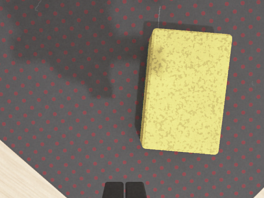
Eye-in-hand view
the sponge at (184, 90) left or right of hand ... right
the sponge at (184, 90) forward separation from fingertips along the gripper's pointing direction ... 8.0 cm
